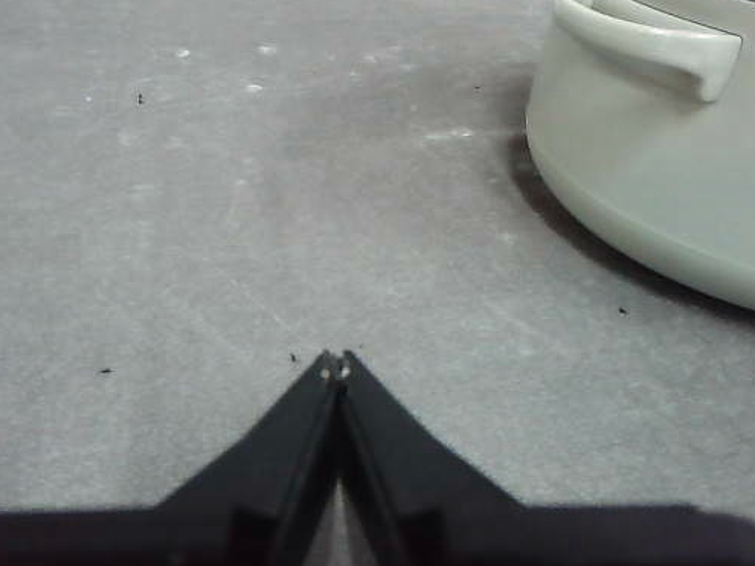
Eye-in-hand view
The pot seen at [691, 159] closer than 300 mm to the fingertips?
Yes
